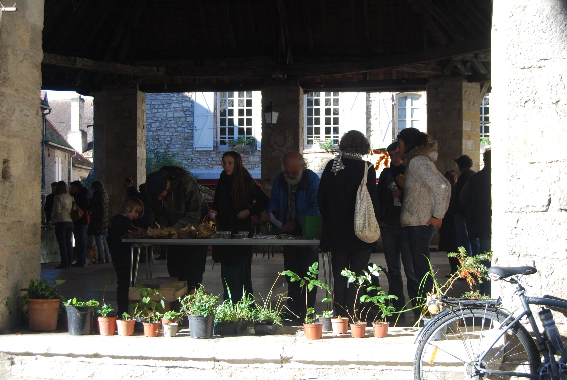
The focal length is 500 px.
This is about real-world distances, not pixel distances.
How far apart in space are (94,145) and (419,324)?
784cm

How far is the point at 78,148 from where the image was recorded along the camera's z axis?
2947cm

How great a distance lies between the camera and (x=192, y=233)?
4.01 meters

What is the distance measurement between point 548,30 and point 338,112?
14.6 m

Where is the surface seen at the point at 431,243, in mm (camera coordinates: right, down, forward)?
(2974, 1082, 9961)

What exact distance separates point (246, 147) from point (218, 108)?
180cm

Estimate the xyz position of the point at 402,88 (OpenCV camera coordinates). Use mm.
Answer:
(2363, -2007, 9859)

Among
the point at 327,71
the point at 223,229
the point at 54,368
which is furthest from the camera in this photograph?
the point at 327,71

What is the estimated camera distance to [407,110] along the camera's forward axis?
57.2ft

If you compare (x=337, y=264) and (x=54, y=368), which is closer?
(x=54, y=368)

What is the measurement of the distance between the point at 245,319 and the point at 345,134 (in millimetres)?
1561

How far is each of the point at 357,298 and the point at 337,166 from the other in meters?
1.01

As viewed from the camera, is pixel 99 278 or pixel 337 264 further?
pixel 99 278

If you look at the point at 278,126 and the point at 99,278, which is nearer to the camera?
the point at 99,278

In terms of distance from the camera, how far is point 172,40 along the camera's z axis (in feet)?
31.6

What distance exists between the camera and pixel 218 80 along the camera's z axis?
402 inches

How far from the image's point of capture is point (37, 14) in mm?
3529

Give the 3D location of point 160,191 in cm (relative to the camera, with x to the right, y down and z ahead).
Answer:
(-105, 1, 421)

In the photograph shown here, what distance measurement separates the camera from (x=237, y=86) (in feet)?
33.1

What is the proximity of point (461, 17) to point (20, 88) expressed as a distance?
270 inches

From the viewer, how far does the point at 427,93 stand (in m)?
9.33

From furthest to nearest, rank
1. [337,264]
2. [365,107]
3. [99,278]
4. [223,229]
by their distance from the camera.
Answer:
[365,107] > [99,278] > [223,229] > [337,264]

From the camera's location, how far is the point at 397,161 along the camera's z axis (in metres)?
4.44
